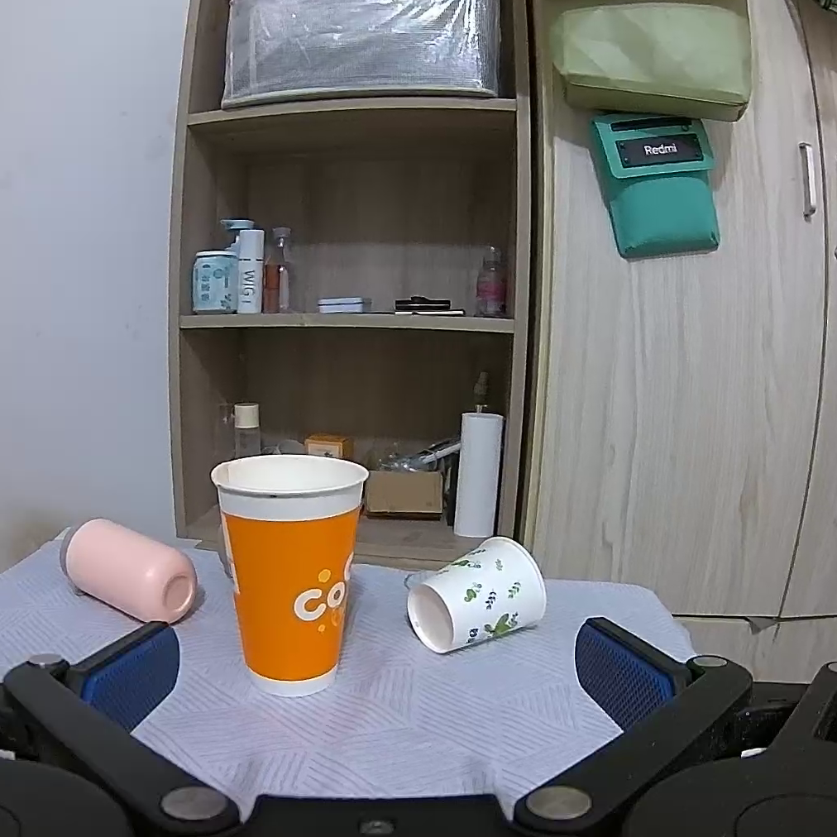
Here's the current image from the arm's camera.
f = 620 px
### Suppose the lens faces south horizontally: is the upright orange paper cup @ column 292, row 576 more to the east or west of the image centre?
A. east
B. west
A

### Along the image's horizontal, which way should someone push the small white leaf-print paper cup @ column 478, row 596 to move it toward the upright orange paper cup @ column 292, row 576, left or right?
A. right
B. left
B

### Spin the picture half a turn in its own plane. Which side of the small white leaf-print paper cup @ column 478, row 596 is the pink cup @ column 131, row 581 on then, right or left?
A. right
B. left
A

